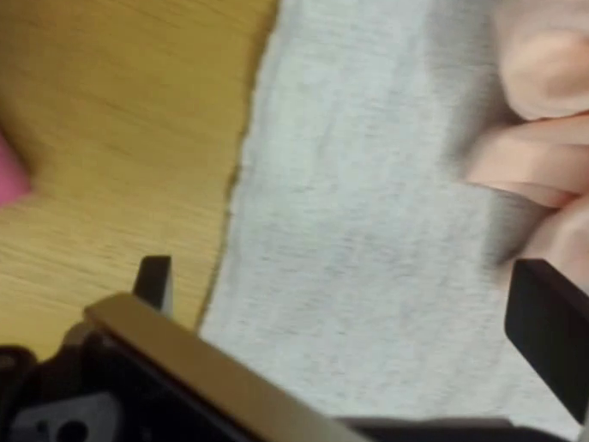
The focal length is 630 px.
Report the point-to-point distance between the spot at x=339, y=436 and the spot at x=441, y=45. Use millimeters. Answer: 194 mm
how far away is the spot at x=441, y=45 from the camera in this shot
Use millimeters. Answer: 246 mm
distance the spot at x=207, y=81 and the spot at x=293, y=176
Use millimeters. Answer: 55 mm
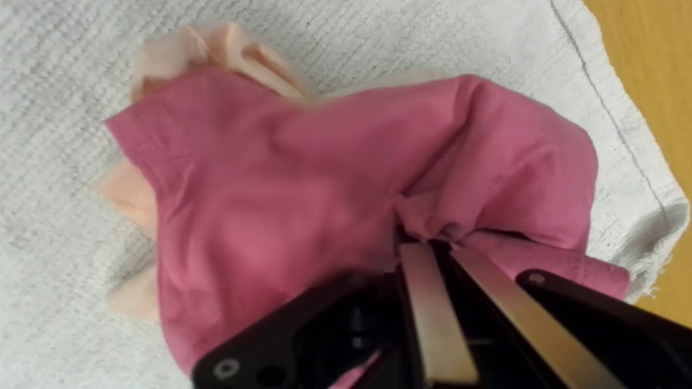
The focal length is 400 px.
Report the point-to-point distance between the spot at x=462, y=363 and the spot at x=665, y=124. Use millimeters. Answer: 263 mm
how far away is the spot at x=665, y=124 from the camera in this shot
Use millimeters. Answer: 252 mm
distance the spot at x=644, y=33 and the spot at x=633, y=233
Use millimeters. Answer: 131 mm
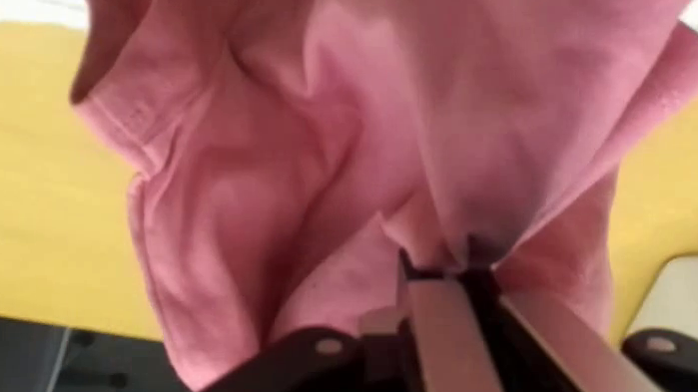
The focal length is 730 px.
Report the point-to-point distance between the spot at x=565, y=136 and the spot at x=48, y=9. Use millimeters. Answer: 341 mm
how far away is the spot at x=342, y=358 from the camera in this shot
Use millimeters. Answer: 115 mm
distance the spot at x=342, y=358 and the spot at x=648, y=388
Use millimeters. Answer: 44 mm
